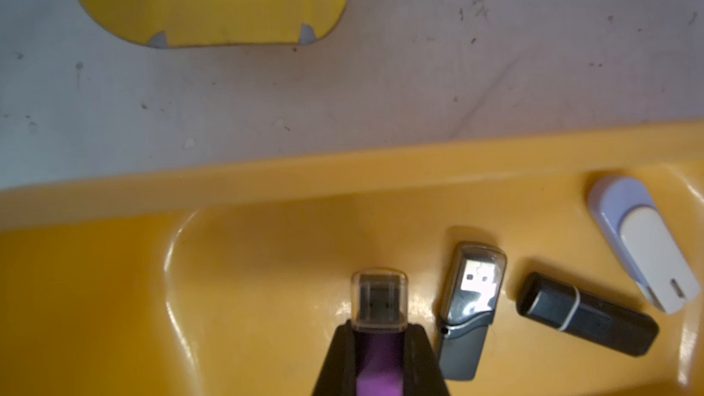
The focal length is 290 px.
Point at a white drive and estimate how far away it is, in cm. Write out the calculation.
Pixel: (646, 245)
Edge pixels: (603, 177), (683, 307)
Size in the image = sqrt((683 - 603)**2 + (307 - 177)**2) = 153 px
True size ~ 5.9 cm
Depth = focal length * true size / size in the image = 290 * 5.9 / 153 = 11.2 cm
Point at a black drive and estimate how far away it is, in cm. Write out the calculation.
Pixel: (588, 314)
Edge pixels: (521, 291), (653, 342)
Size in the image = sqrt((653 - 521)**2 + (342 - 291)**2) = 142 px
True size ~ 5.7 cm
Depth = focal length * true size / size in the image = 290 * 5.7 / 142 = 11.6 cm
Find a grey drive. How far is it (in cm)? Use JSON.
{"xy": [469, 312], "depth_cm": 11.1}
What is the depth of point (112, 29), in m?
0.076
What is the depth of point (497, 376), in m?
0.127
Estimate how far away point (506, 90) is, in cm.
10.4
